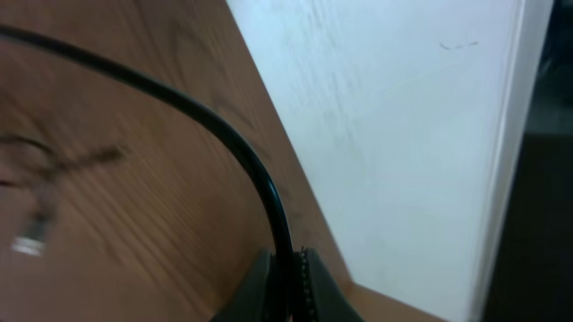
**Question:** Which of point column 143, row 231 and point column 76, row 33 is at the front, depth-wise?
Options: point column 143, row 231 | point column 76, row 33
**Answer:** point column 76, row 33

**Question:** Let me know the depth of point column 327, row 212.
Options: 0.762 m | 2.063 m | 3.393 m | 1.254 m
**Answer:** 0.762 m

**Question:** Give me the difference in range between point column 194, row 283 and point column 248, row 303, the first being farther.
Options: 0.731 m | 0.227 m | 1.310 m | 0.408 m
**Answer:** 0.408 m

**Question:** is point column 363, row 284 closer than 0.5 m to the camera
Options: No | Yes
**Answer:** No

**Question:** Measure point column 327, row 212 to point column 194, row 283, straight line.
Options: 0.817 m | 0.189 m | 0.393 m | 0.091 m
**Answer:** 0.393 m

**Question:** If I drew a straight line from point column 248, row 303 to point column 313, row 208, how long would it be?
Options: 0.272 m | 1.090 m | 0.432 m | 0.686 m
**Answer:** 0.686 m

**Question:** I want to know how far point column 313, row 208 is from the camera.
Options: 0.737 m | 1.116 m | 1.690 m
**Answer:** 0.737 m

**Question:** How far would I have to move to get from point column 143, row 231 to point column 363, row 284 in a straight line?
Options: 0.859 m | 1.587 m
**Answer:** 0.859 m

